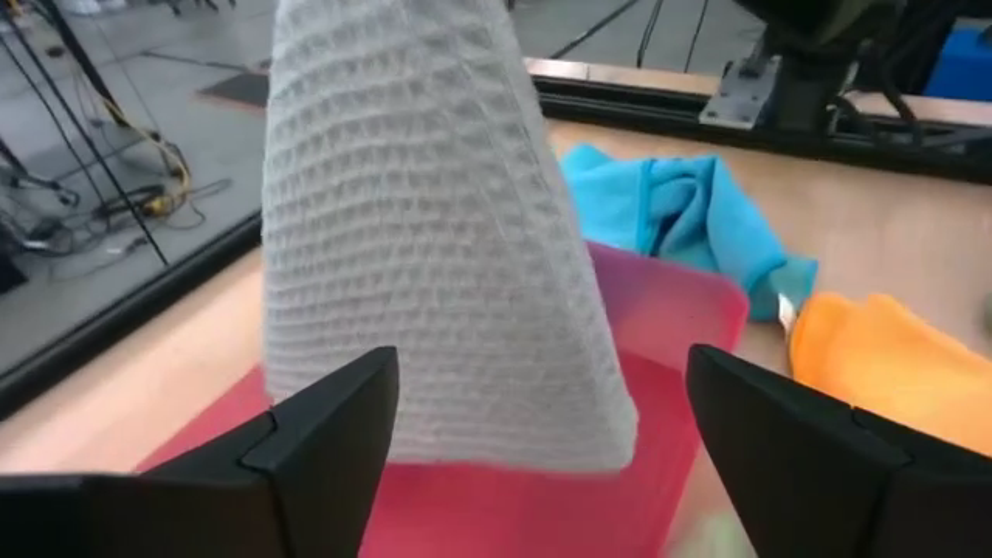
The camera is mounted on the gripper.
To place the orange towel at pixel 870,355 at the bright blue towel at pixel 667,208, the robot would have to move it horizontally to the left in the image.
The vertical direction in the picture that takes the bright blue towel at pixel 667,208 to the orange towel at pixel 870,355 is down.
